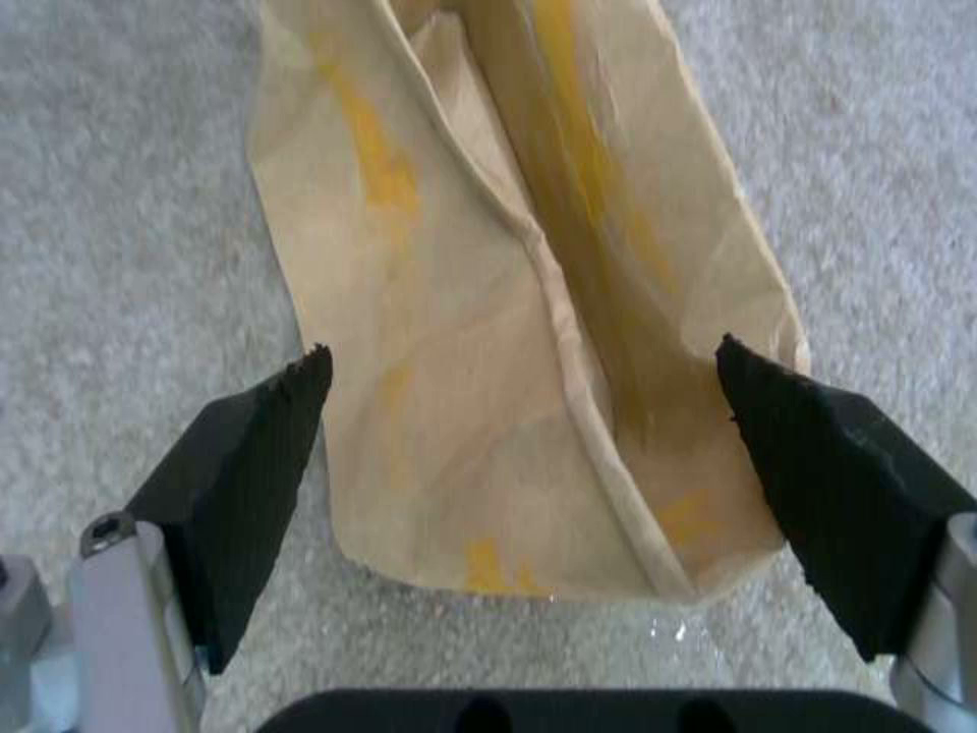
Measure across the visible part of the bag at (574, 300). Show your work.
Real span: about 14.0 cm
Edges: (293, 300), (792, 300)
Span in the image = 792 - 293 = 499 px
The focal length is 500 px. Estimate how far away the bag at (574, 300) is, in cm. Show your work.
Depth = focal length * real span / span in the image = 500 * 14.0 / 499 = 14.0 cm
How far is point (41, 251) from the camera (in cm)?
14.1
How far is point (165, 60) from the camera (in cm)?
16.4
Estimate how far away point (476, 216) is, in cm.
13.8
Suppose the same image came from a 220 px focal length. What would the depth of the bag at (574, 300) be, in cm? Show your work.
Depth = focal length * real span / span in the image = 220 * 14.0 / 499 = 6.2 cm
